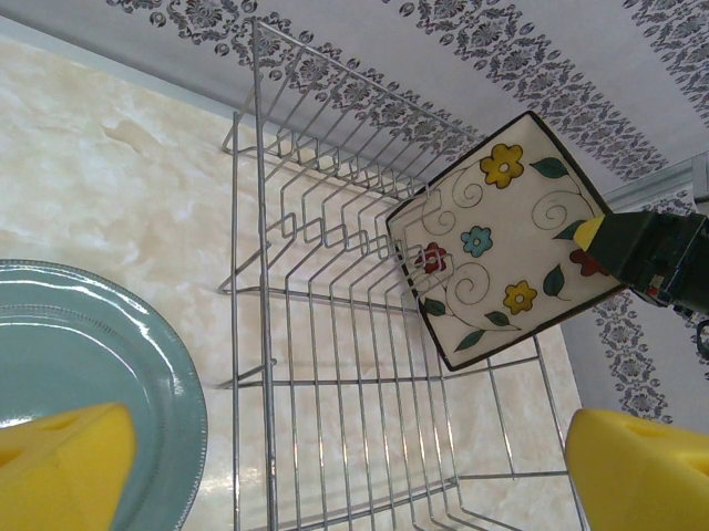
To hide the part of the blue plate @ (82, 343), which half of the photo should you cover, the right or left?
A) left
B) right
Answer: A
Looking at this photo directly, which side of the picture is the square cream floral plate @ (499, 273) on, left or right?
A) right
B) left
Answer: A
